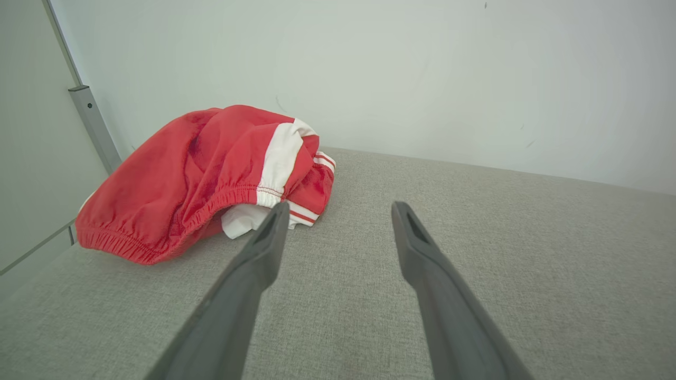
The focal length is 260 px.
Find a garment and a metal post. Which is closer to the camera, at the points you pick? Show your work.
Garment: pixel (206, 180), depth ≈ 20.8 cm
Metal post: pixel (94, 127), depth ≈ 61.4 cm
Depths: 20.8 < 61.4
Closer to the camera: garment
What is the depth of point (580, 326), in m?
0.184
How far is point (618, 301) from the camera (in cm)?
20.0
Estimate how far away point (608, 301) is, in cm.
20.0
